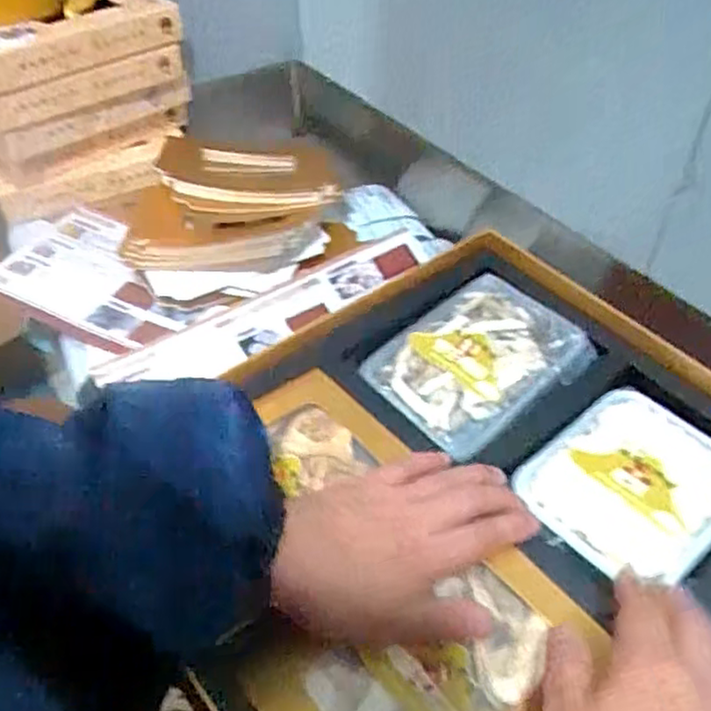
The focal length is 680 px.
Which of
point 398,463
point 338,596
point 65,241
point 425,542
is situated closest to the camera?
point 338,596

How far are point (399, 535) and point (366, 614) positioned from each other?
51 mm

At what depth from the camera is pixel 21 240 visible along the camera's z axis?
82.4 cm

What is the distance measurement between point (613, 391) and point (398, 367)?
16.6 cm

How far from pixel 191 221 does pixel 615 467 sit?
21.56 inches

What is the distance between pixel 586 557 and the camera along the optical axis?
1.424 ft

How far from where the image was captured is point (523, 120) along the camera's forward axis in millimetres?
1234

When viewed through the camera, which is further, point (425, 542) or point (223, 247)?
point (223, 247)

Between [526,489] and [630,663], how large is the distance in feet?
0.581

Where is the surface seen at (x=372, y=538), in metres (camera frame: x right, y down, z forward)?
(0.009, 0.101, 0.374)

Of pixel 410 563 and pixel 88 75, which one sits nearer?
pixel 410 563

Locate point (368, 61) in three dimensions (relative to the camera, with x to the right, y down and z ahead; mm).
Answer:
(23, -522, 1203)

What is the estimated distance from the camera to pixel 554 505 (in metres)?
0.456

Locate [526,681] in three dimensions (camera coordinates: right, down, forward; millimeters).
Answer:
(92, 175, 364)

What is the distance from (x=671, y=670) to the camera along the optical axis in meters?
0.284

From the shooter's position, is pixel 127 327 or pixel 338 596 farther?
pixel 127 327

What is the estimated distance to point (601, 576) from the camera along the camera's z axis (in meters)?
0.425

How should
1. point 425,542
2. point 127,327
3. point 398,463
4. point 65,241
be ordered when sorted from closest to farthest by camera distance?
point 425,542 < point 398,463 < point 127,327 < point 65,241

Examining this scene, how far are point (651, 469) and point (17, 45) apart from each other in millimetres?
724

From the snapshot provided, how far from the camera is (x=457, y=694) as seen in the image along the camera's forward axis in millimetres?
358

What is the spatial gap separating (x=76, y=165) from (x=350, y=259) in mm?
365

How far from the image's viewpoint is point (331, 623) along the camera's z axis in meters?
0.346

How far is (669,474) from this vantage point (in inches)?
18.46
